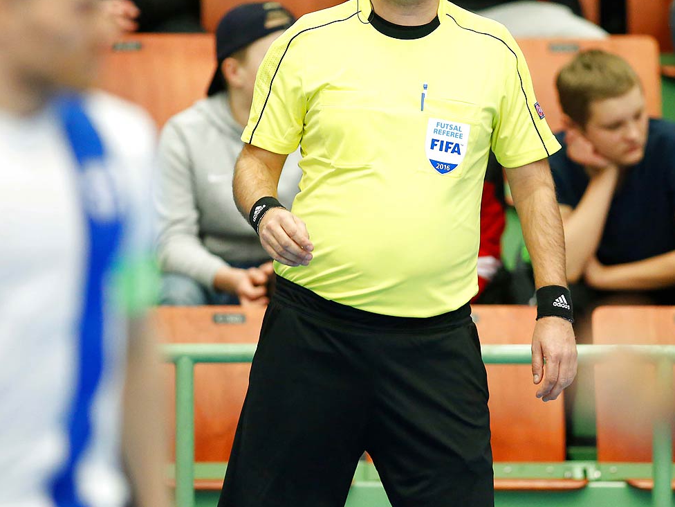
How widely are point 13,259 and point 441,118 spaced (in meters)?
2.53

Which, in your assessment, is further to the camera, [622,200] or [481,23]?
[622,200]

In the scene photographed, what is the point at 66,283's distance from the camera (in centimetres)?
404

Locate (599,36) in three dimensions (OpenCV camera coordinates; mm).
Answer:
(1051, -871, 11357)

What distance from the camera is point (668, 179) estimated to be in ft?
30.4

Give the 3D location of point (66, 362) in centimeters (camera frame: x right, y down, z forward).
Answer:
(-39, 16, 405)

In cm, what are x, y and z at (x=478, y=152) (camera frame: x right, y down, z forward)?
(32, -23, 645)

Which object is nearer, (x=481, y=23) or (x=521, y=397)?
(x=481, y=23)

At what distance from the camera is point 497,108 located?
6505mm

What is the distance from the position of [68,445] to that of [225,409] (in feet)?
14.8

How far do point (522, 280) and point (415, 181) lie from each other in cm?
313

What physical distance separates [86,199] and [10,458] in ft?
1.30

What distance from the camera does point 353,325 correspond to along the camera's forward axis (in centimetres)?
641

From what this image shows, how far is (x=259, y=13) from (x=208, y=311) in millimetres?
1380

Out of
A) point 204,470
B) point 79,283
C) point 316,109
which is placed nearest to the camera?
point 79,283

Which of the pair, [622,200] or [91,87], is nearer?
[91,87]

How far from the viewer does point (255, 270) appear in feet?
29.5

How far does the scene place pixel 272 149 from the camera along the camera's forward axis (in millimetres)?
6543

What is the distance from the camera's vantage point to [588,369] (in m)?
8.58

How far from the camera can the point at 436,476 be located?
639 centimetres

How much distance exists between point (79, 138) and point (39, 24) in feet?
1.09

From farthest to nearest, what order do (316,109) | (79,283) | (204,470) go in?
(204,470)
(316,109)
(79,283)

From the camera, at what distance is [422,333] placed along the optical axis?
6.42 meters
